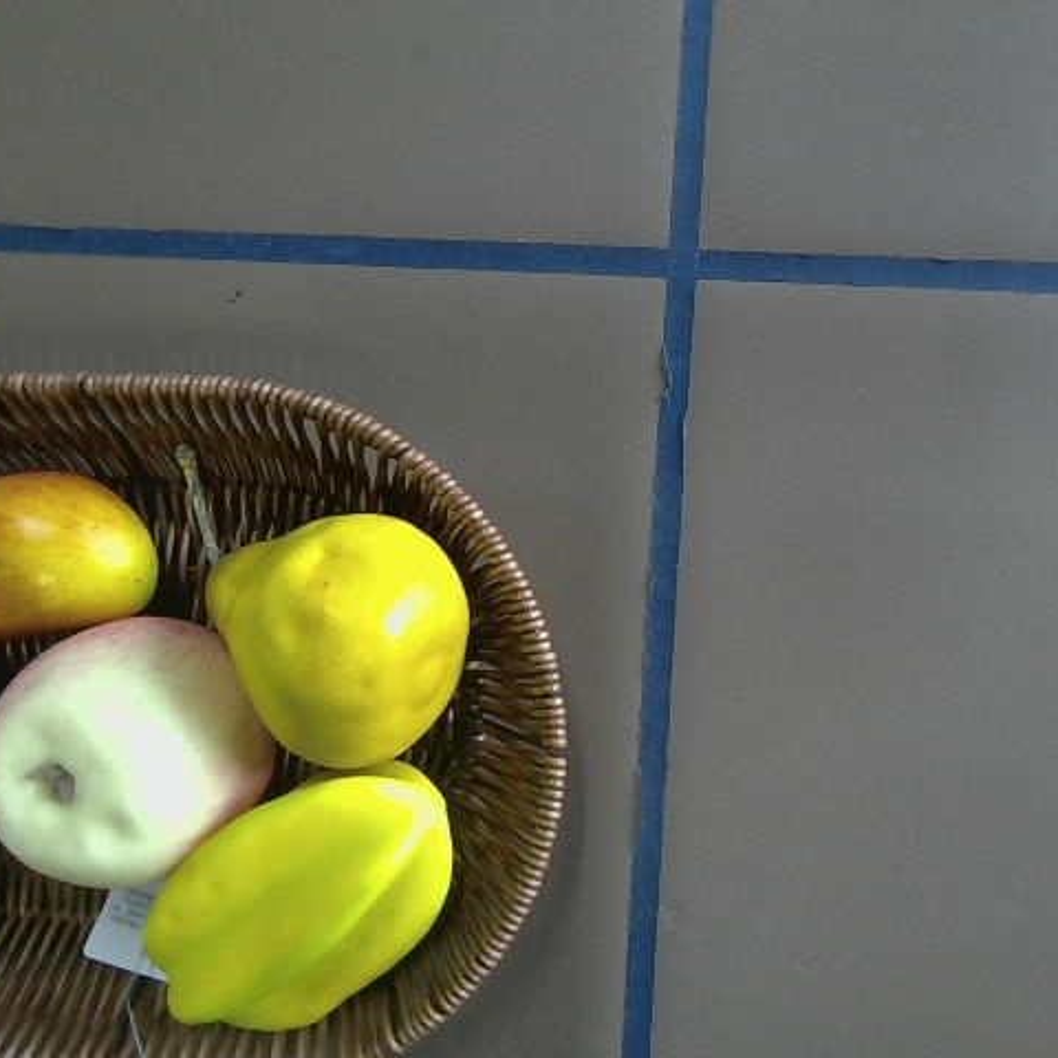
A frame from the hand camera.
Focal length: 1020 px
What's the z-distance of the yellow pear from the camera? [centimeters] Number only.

28.1

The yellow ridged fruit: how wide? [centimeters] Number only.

6.6

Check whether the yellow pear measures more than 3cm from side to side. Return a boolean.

true

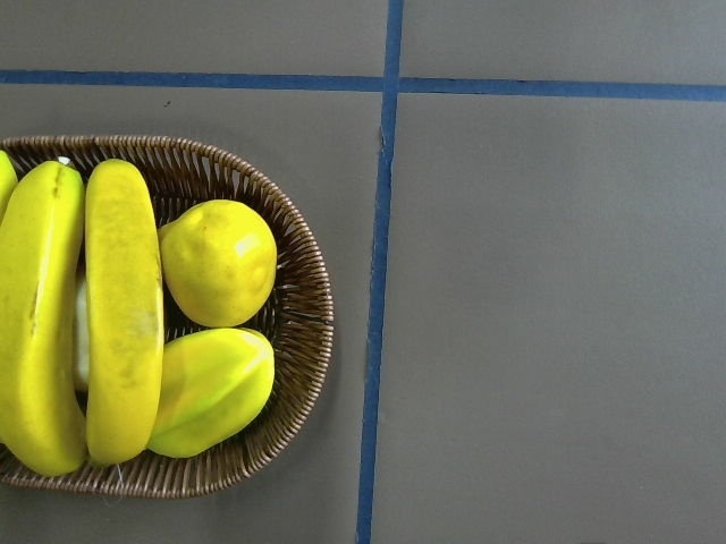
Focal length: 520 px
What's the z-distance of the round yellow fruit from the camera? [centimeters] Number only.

29.0

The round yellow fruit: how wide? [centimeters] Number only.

6.6

